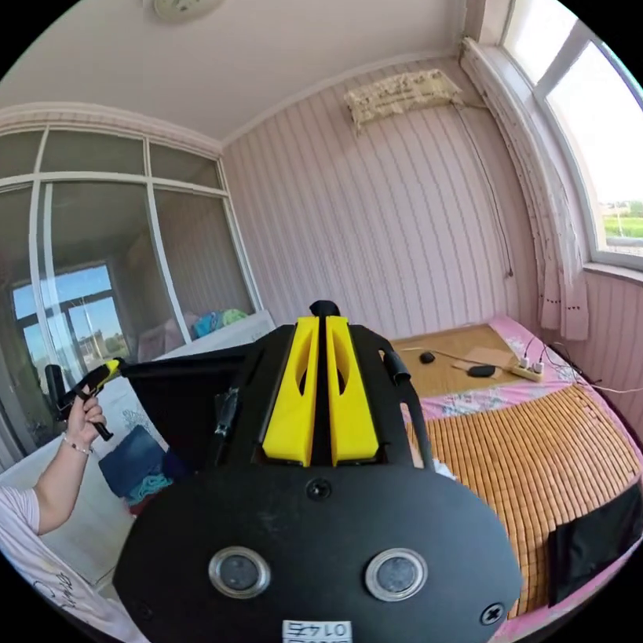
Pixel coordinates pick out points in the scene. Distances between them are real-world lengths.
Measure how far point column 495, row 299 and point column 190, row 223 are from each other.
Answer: 2.79 meters.
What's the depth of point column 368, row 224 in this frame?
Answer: 1.63 meters.
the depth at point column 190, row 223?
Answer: 1.80 meters.
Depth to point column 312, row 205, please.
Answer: 1.76 meters.
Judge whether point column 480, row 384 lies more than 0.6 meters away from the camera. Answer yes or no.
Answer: Yes.
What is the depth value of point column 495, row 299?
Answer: 1.38 meters.
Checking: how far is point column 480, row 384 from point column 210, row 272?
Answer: 2.34 meters.
